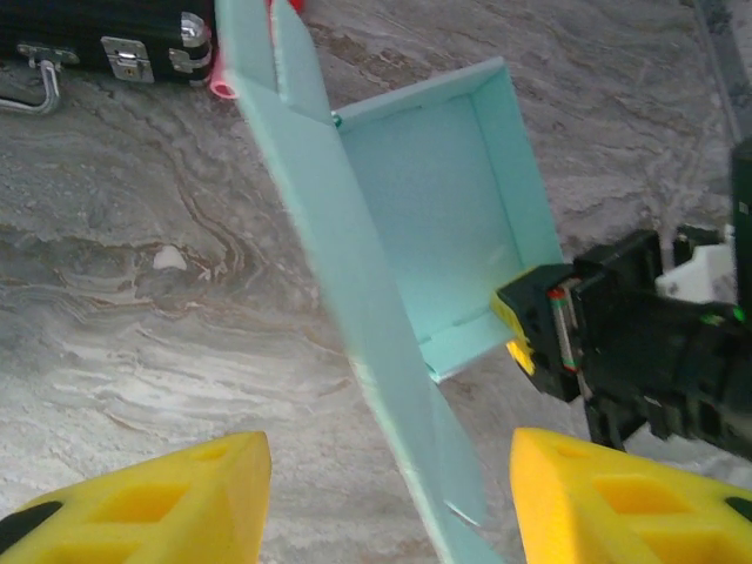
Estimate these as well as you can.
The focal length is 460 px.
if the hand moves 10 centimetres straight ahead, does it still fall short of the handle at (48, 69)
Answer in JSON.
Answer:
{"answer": true}
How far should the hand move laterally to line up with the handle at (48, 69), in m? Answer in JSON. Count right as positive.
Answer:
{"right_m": -0.231}
